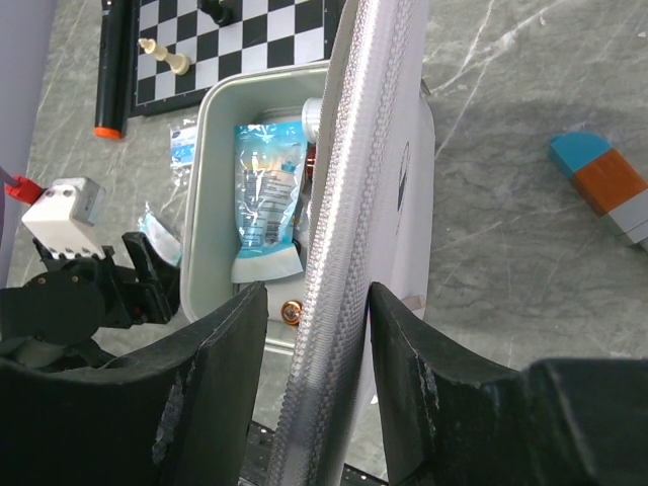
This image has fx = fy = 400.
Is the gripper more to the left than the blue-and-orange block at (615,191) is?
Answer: Yes.
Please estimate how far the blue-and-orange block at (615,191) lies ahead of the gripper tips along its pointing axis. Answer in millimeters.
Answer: 136
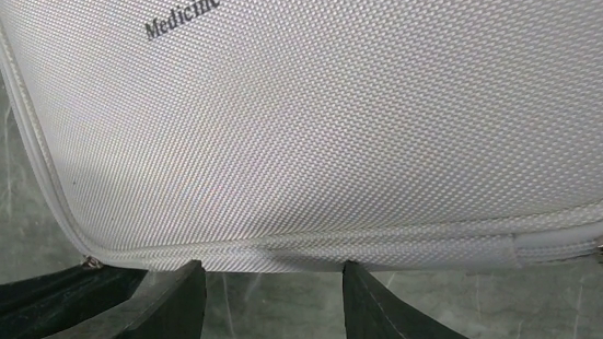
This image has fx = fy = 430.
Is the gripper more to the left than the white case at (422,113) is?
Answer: Yes.
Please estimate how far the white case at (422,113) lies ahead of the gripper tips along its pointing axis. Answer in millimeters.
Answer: 16
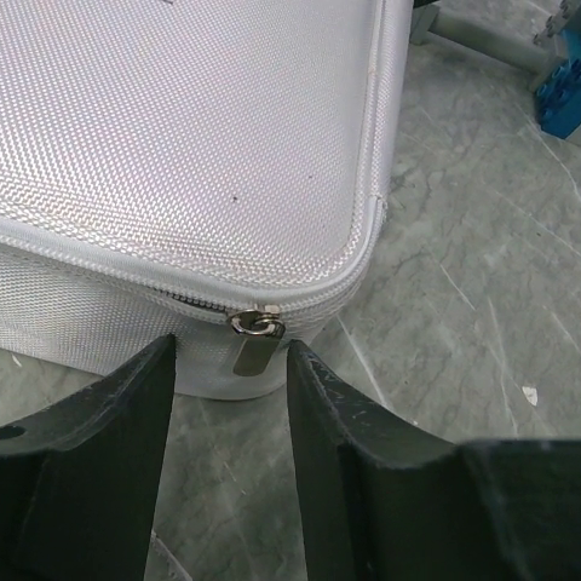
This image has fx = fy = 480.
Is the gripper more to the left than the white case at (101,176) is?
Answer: No.
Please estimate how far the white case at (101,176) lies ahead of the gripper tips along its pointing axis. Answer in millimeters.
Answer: 21
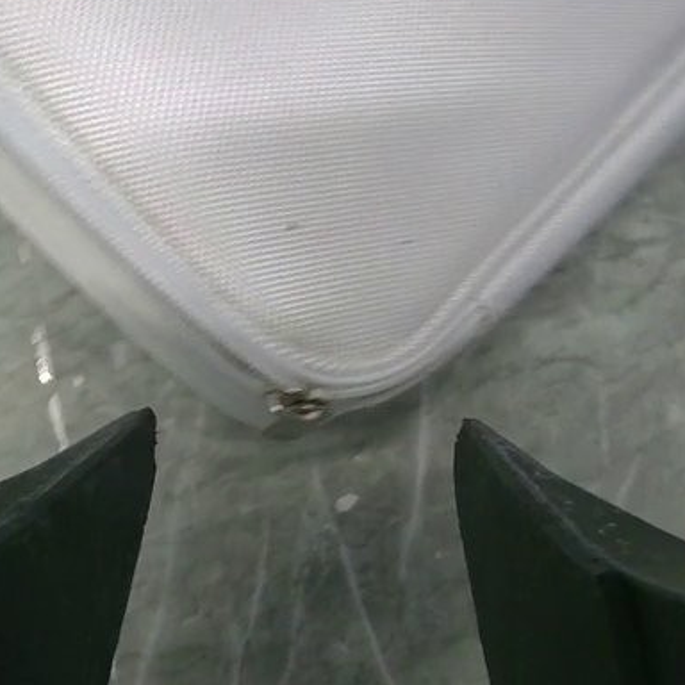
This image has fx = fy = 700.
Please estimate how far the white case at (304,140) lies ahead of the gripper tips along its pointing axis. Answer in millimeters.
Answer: 53
